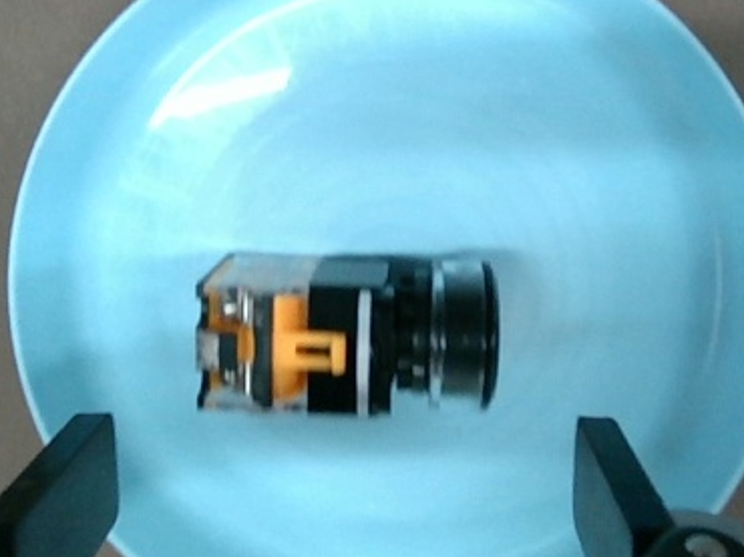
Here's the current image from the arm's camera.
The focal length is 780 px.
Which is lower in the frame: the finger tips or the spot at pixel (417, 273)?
The finger tips.
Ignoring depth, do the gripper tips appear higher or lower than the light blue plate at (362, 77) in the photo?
Lower.
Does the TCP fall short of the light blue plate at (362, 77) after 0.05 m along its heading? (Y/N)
N.
